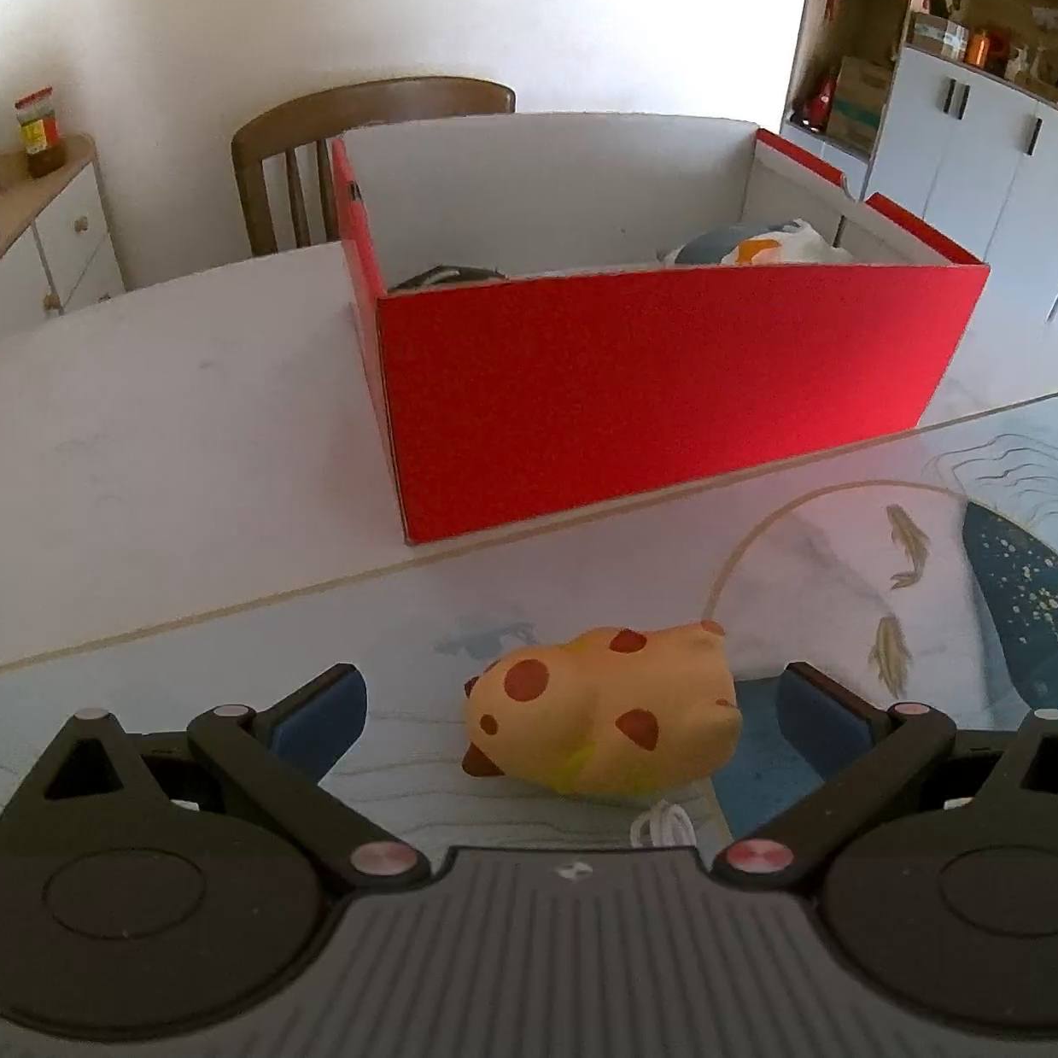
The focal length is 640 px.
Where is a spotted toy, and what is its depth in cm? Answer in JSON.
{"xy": [604, 716], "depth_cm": 15.4}
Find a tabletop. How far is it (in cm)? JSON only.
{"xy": [151, 459], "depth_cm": 26.2}
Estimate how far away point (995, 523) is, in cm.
27.9
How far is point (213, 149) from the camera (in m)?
0.773
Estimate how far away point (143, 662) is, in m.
0.193
